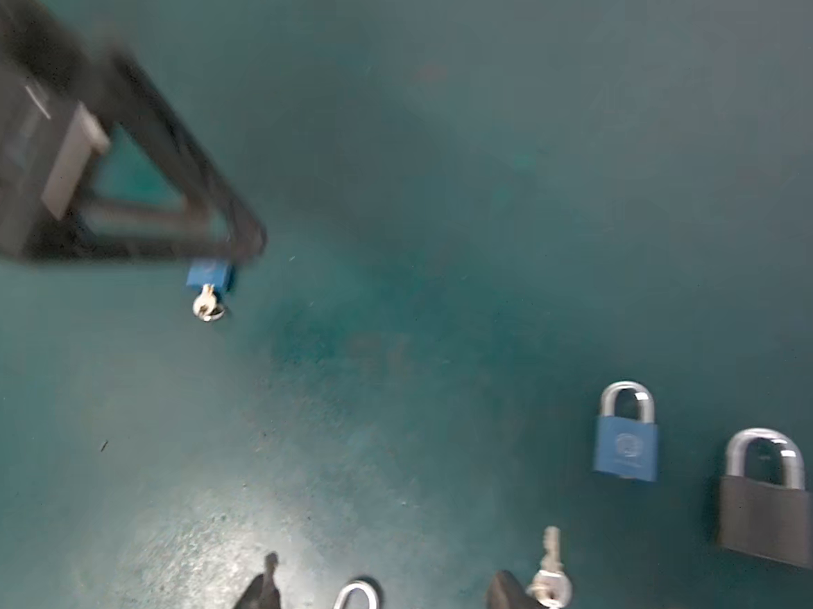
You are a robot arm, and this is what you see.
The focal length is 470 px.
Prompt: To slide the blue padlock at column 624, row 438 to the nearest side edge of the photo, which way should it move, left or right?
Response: right

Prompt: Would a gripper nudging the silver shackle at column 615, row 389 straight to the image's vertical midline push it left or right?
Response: left

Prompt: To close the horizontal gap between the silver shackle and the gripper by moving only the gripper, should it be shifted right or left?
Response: right

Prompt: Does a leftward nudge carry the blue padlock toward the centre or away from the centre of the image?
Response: toward the centre

